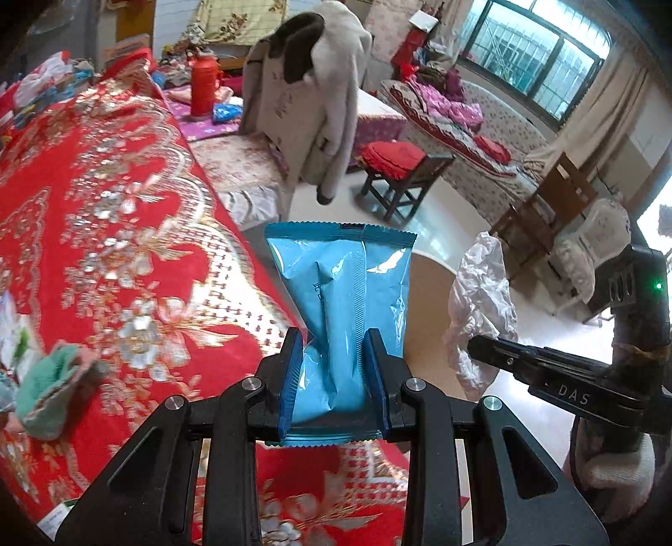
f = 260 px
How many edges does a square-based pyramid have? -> A square-based pyramid has eight edges.
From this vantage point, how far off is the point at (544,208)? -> 1.388 m
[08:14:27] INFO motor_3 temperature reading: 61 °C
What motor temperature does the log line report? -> The log line reports a motor temperature of 61 °C.
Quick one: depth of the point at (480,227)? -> 1.819 m
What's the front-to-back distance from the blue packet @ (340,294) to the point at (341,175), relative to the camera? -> 0.634 m
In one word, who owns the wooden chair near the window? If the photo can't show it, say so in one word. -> Unknown
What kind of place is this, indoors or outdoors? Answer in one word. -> Indoors
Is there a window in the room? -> Yes, there is a window with a dark frame in the background.
